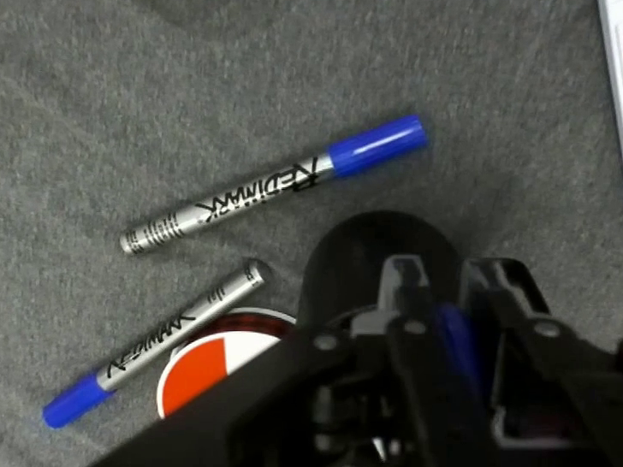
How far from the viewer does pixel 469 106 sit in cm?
29.0

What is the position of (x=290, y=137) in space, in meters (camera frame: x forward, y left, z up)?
(0.303, 0.010, 0.046)

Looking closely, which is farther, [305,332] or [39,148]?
[39,148]

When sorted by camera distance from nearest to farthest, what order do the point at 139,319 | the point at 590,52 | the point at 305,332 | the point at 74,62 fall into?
1. the point at 305,332
2. the point at 590,52
3. the point at 74,62
4. the point at 139,319

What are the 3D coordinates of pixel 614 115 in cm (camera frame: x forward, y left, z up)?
(28.8, -14.1, 5.5)

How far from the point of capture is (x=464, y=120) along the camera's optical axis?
0.293 m

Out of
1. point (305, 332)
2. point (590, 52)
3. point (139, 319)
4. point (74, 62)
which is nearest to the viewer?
point (305, 332)

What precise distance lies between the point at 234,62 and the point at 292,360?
0.681 ft

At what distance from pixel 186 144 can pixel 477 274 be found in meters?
0.191

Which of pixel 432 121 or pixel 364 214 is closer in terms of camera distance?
pixel 432 121

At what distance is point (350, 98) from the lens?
0.962 feet

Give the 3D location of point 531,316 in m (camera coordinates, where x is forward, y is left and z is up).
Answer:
(0.131, -0.047, -0.018)

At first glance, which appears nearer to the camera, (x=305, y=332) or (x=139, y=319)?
(x=305, y=332)

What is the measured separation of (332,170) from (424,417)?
212 millimetres

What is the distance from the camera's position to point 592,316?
1.089 ft

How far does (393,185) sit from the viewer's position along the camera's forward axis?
1.015 ft

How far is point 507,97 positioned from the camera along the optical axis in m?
0.287

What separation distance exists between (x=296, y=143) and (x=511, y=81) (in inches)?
4.09

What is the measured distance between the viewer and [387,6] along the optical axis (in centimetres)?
27.5

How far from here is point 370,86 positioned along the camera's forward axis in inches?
11.43

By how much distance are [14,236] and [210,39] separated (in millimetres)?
152

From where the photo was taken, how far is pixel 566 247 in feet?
1.039

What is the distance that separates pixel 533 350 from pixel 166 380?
0.255 meters
